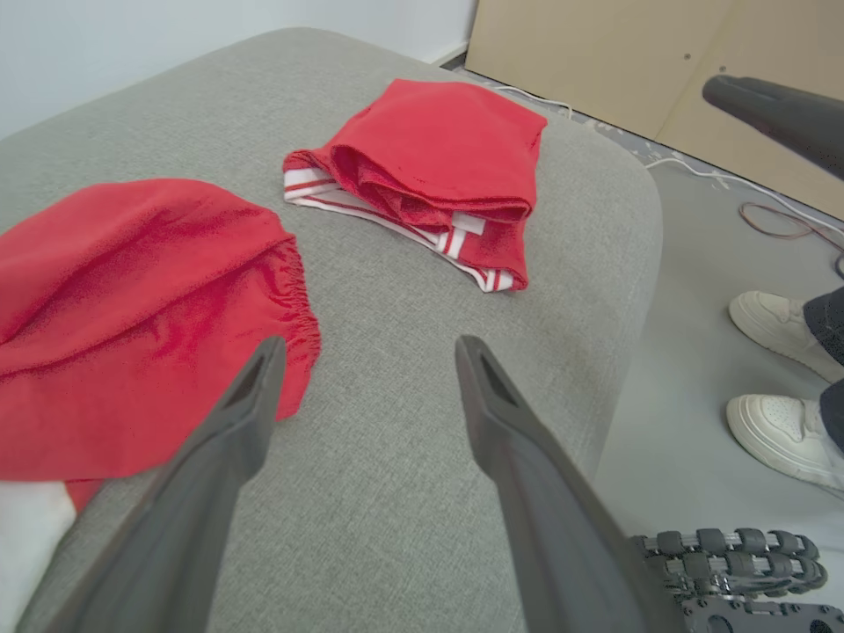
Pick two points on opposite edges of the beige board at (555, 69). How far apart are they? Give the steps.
Actual span ≈ 58.4 cm
Endpoints: (468, 69), (695, 69)
Apparent span = 695 - 468 = 227 px
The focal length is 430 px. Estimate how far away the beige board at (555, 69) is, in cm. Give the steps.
Depth = focal length × actual span / apparent span = 430 × 58.4 / 227 = 110.6 cm
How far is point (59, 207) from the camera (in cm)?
19.3
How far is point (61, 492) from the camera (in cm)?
15.3
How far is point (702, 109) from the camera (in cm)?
102.4
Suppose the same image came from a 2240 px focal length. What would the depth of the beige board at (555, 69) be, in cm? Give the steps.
Depth = focal length × actual span / apparent span = 2240 × 58.4 / 227 = 576.3 cm
